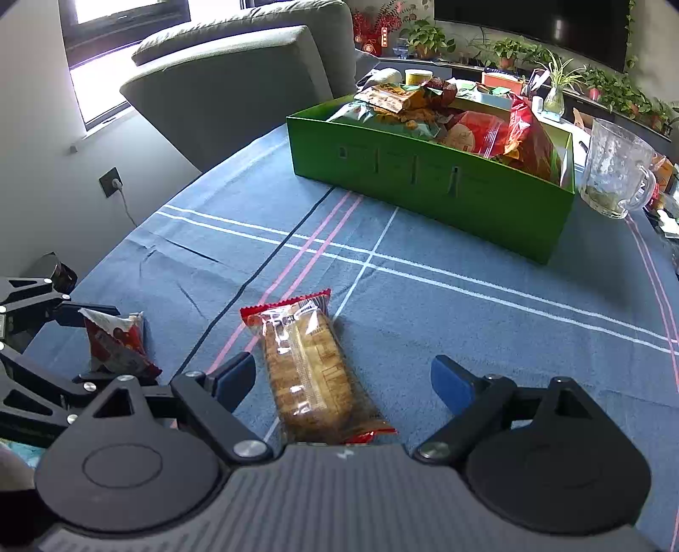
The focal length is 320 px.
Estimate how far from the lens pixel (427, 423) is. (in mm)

It's 146 mm away.

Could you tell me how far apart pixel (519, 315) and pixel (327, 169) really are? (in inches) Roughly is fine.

Just about 9 in.

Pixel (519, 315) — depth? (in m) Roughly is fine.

0.19 m, roughly.

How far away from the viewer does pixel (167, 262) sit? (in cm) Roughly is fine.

Around 25 cm.

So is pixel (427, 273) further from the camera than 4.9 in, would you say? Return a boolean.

True

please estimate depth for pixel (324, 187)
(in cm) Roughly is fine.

31 cm.

